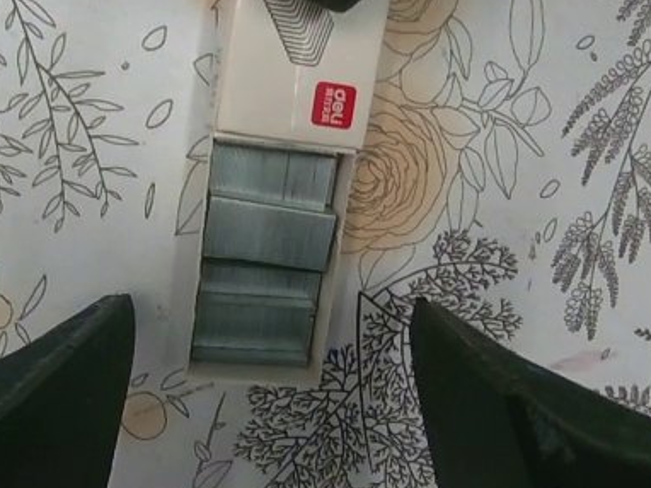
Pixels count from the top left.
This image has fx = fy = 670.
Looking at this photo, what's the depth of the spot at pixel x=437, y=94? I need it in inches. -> 6.0
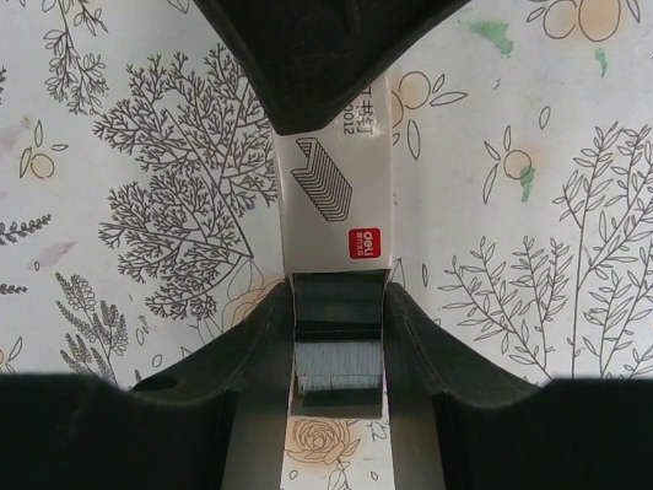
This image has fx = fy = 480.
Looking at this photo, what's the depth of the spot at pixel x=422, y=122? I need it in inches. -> 5.2
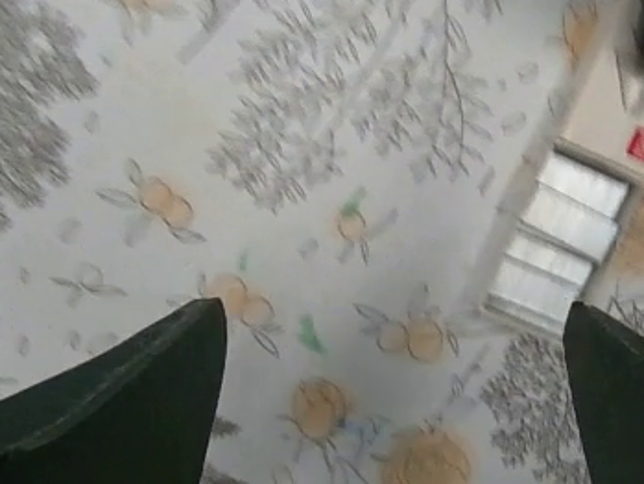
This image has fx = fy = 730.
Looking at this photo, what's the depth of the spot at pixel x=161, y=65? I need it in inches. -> 8.5
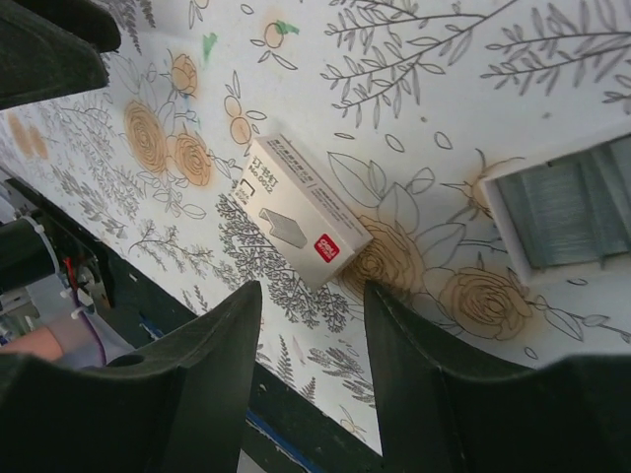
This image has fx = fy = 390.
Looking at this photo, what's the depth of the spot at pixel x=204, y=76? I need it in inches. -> 6.4
